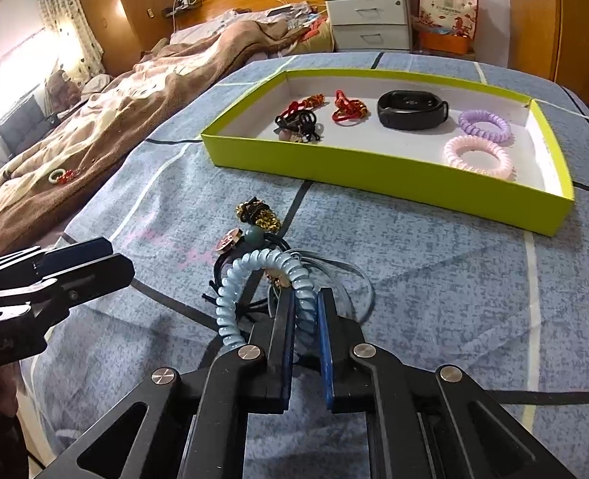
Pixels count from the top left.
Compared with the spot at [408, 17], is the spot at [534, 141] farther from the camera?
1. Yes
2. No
2.

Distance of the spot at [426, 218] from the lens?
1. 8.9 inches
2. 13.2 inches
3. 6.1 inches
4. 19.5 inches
3.

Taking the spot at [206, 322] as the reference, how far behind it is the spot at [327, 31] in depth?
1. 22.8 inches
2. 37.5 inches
2.

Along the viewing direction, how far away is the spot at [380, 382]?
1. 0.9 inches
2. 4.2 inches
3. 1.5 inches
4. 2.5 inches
4.

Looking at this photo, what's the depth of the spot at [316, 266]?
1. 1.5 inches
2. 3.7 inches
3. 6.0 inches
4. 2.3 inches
3.

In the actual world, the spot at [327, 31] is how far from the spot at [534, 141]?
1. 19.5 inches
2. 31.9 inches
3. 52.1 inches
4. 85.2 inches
3.

